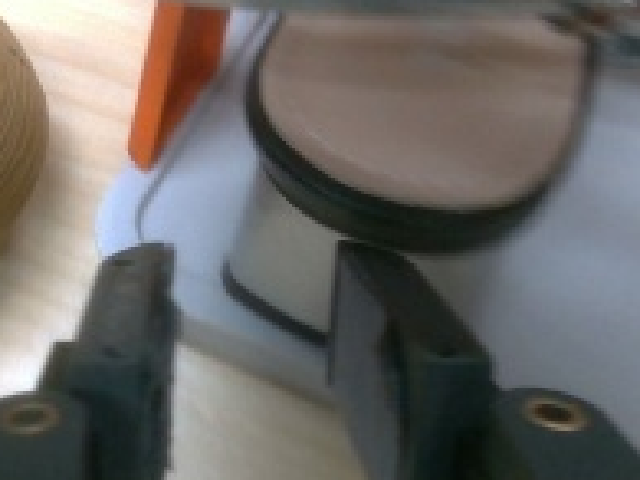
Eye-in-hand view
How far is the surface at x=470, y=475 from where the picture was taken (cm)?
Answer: 7.7 centimeters
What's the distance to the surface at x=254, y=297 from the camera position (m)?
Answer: 0.143 meters
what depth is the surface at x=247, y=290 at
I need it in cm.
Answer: 14.3 centimeters
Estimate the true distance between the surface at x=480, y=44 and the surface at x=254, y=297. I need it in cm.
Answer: 6.5 centimeters
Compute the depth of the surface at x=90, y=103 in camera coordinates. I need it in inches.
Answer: 7.3 inches
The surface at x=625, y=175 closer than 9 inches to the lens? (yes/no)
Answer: yes
